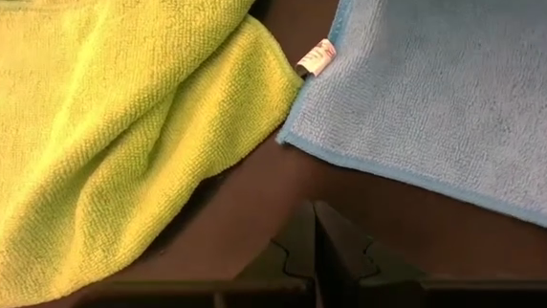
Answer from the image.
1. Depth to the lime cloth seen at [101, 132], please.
158 millimetres.
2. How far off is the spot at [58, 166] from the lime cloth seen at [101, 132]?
29 millimetres.
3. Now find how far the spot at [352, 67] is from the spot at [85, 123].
145 millimetres.
